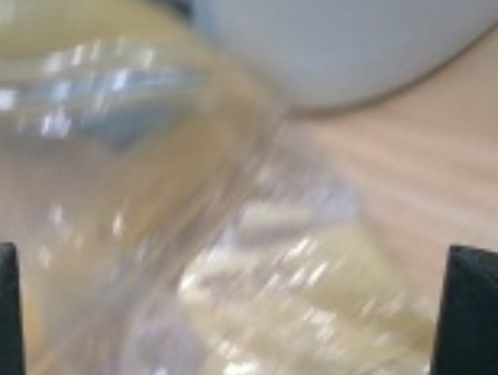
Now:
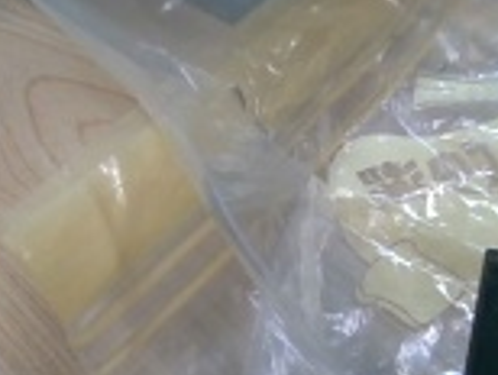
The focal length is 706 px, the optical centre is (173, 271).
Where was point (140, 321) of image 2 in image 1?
out of view
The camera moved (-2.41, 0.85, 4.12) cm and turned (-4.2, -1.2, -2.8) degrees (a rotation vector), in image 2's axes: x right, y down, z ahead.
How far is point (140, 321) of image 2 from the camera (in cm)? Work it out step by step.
Match in image 1: out of view, so can't triangulate
Depth by eye ≈ 13.0 cm
